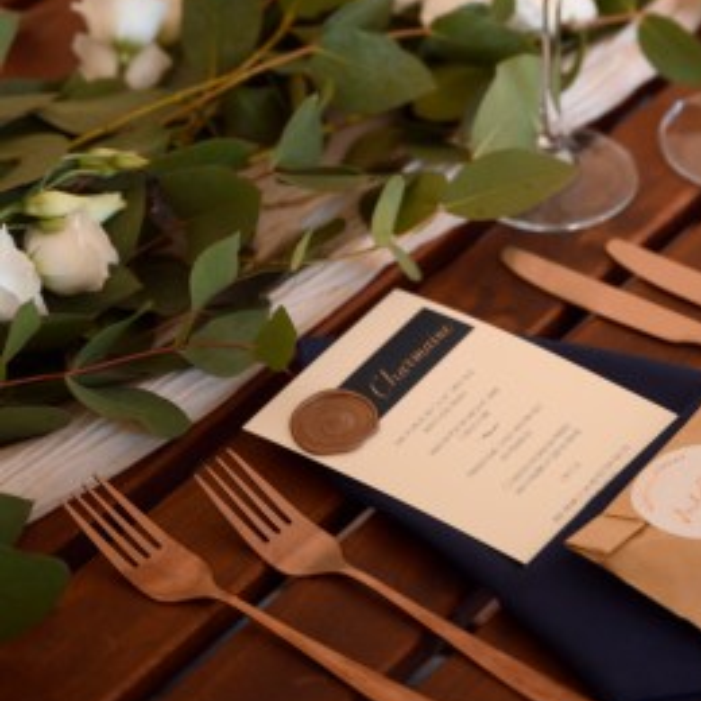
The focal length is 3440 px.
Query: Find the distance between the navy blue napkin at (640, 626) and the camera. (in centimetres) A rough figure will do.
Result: Approx. 120 cm.
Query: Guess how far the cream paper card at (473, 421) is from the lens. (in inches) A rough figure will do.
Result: Approx. 51 in.
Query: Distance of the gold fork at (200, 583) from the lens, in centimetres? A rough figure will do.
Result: Approx. 123 cm.
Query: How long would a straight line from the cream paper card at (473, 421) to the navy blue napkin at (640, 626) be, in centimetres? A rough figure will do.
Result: Approx. 12 cm.
